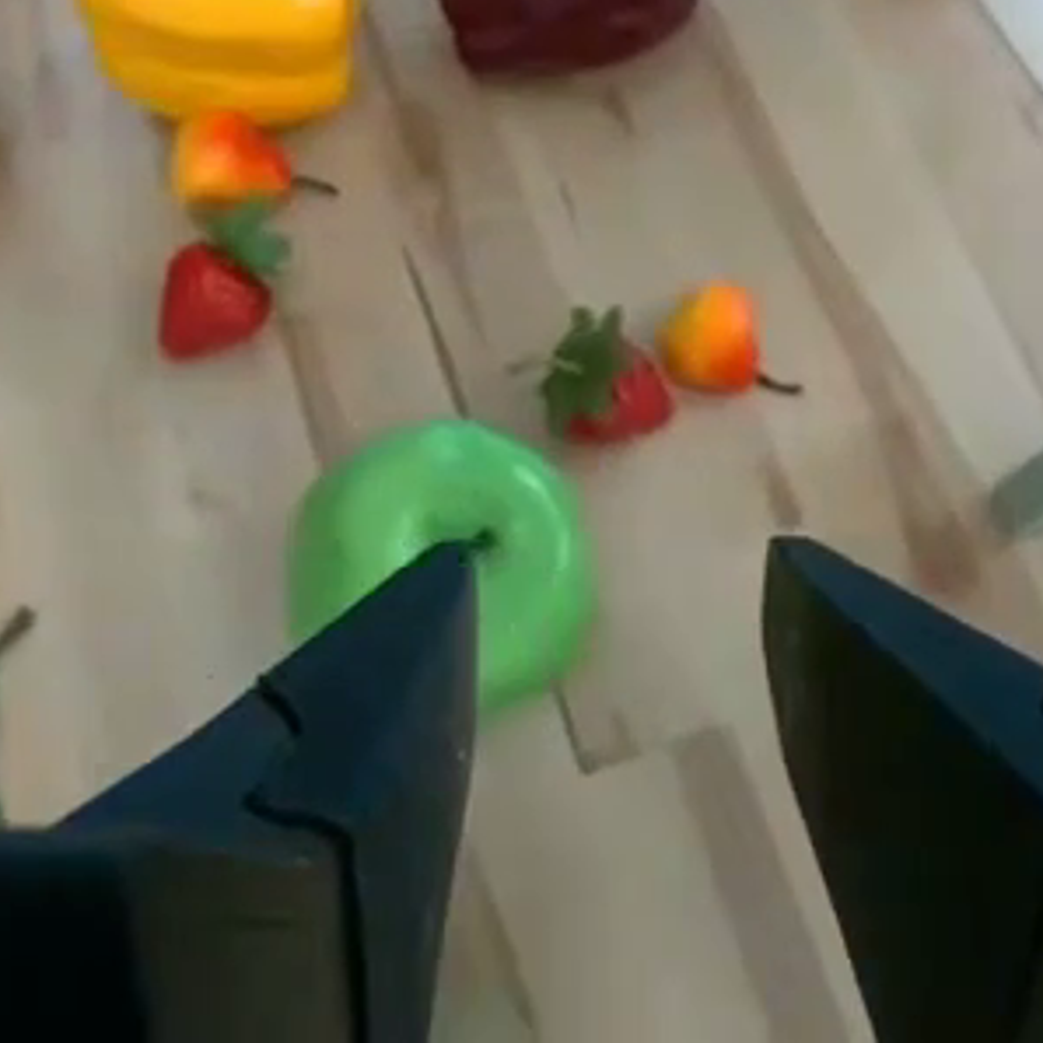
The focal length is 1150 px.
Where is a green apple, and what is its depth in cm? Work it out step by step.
Position in the image: (446, 481)
Endpoints: (306, 501), (591, 608)
Size in pixels = sqrt((591 - 306)**2 + (608 - 501)**2) = 304 px
Real size ~ 7.2 cm
Distance = focal length * real size / size in pixels = 1150 * 7.2 / 304 = 27.2 cm
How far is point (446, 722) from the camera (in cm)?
8.9
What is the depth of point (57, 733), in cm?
30.2
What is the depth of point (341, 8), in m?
0.334
